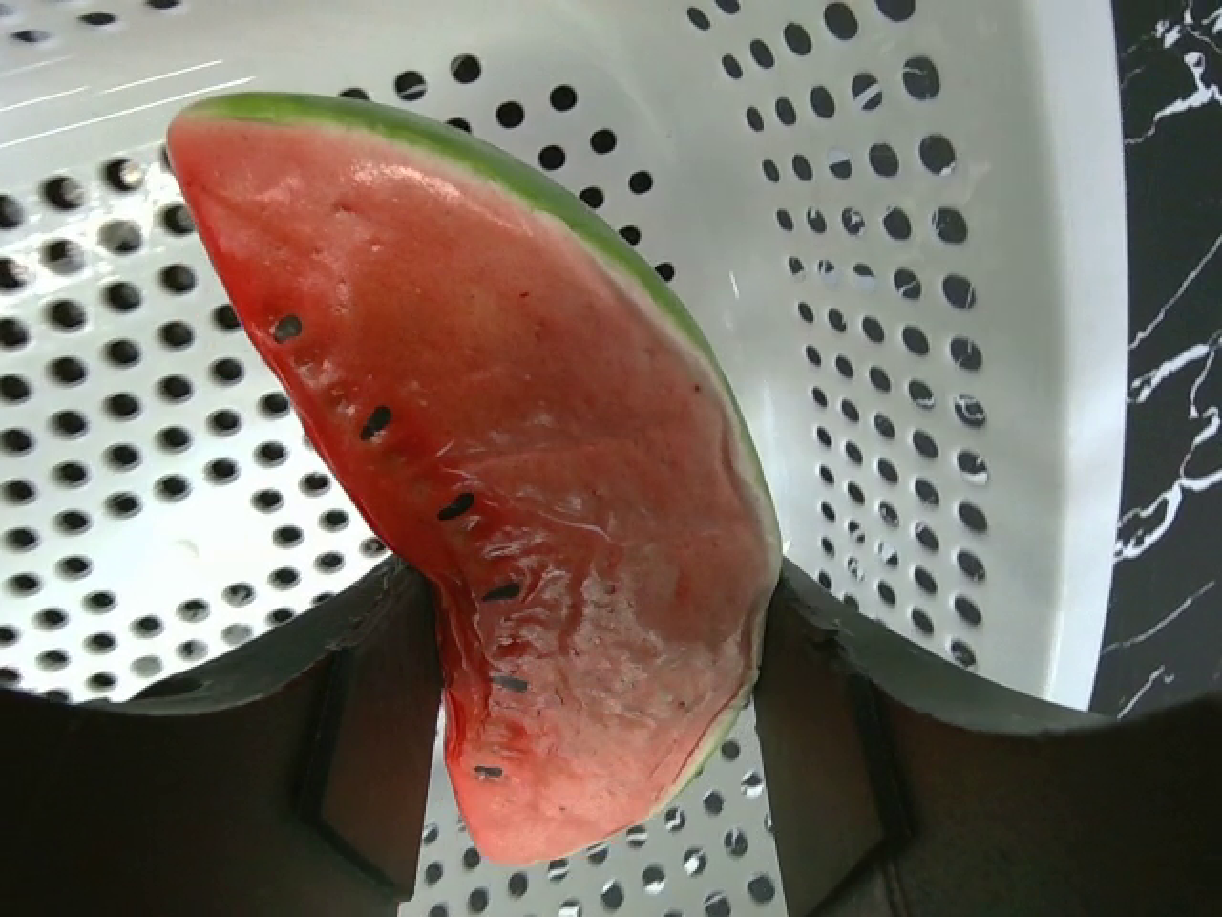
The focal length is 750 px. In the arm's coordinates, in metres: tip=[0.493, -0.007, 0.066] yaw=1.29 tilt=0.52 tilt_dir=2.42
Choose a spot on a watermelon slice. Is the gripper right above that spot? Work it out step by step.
Watermelon slice: pixel (516, 400)
Where the gripper would land: (604, 562)
Offset right in the image ≈ -0.019 m
Offset up in the image ≈ 0.044 m
Image right, in the arm's axes = (cos(yaw), sin(yaw)) = (cos(1.29), sin(1.29)) = (0.277, 0.961)
Image up, in the arm's axes = (-sin(yaw), cos(yaw)) = (-0.961, 0.277)
Move = offset right × image right + offset up × image up = -0.019 × (0.277, 0.961) + 0.044 × (-0.961, 0.277) = (-0.048, -0.006) m
Goal = tip + move = (0.493, -0.007) + (-0.048, -0.006) = (0.445, -0.013) m
Length of the move = √((-0.048)² + (-0.006)²) = 0.048 m
Lined up (within 0.02 m)? 0.048 ≥ 0.02, so no
